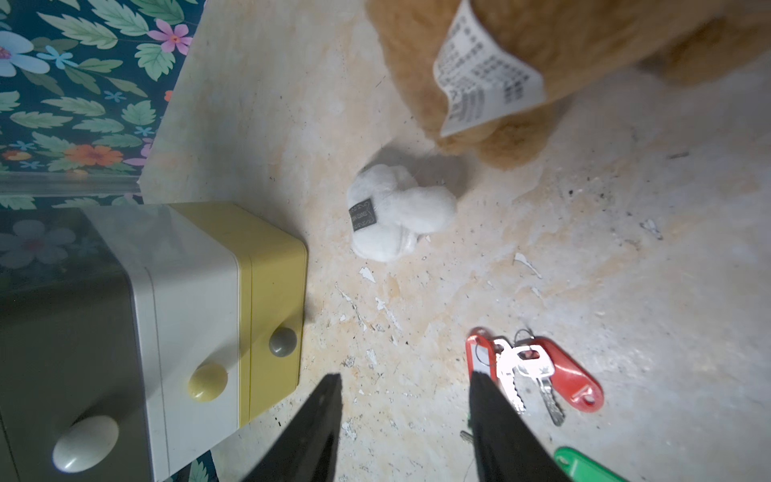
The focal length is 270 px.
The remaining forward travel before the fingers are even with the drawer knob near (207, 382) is 3.6 in.
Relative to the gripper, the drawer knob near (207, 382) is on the left.
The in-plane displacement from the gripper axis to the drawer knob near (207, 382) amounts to 6.6 in to the left and 4.9 in down.
